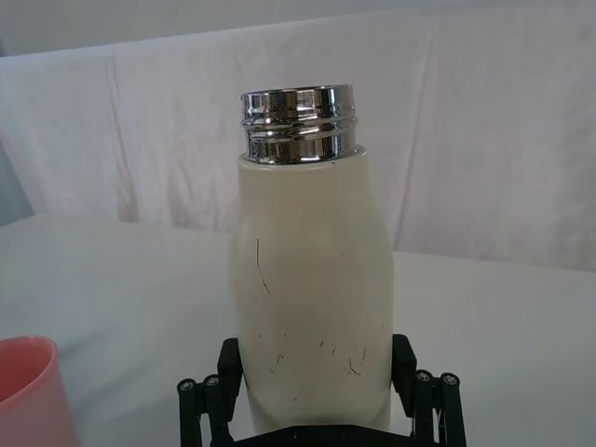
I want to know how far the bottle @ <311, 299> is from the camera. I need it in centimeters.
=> 12.8 cm
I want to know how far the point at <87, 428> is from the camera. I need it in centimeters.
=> 26.8 cm
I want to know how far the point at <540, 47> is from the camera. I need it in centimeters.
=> 41.7 cm
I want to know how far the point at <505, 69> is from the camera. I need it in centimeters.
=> 43.6 cm
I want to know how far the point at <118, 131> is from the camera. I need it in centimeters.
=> 68.7 cm
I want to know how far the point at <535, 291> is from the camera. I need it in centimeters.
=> 40.2 cm
